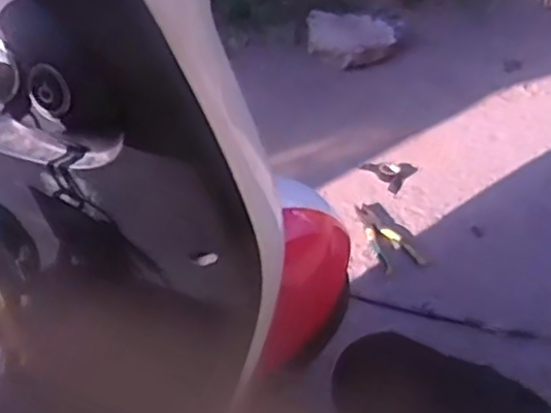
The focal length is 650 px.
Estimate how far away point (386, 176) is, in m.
1.462
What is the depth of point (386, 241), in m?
1.317
